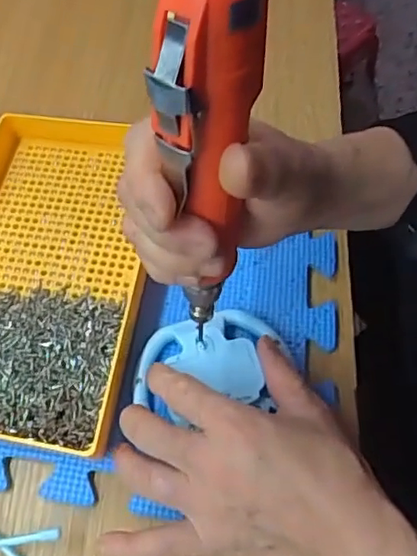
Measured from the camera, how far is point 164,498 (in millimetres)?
323

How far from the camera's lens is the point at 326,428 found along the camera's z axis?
1.066ft

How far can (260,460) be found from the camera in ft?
1.00

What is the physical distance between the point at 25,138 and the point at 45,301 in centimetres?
15.8

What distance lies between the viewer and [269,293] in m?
0.42

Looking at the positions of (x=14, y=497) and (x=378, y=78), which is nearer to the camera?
(x=14, y=497)

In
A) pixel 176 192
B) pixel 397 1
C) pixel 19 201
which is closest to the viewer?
pixel 176 192

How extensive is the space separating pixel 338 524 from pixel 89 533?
15.4 cm

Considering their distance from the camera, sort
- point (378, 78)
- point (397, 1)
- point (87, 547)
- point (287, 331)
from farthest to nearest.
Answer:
1. point (397, 1)
2. point (378, 78)
3. point (287, 331)
4. point (87, 547)

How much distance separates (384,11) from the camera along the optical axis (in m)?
1.76

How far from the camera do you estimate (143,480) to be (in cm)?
32.7

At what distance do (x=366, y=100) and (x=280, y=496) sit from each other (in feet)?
4.72

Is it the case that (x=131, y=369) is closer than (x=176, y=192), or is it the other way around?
(x=176, y=192)

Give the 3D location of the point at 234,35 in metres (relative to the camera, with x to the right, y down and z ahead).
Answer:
(0.009, -0.080, 0.182)

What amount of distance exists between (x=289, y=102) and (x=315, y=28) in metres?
0.11

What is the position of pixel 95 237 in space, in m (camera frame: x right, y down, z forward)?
(-0.087, -0.032, 0.434)

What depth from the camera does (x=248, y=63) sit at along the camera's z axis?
19.5cm

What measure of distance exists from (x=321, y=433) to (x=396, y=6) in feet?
6.00

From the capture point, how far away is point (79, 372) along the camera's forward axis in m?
0.37

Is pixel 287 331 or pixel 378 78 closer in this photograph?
pixel 287 331

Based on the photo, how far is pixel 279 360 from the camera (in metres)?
0.37

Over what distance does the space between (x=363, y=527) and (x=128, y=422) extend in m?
0.13

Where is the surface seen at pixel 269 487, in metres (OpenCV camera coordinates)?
(0.029, 0.101, 0.303)
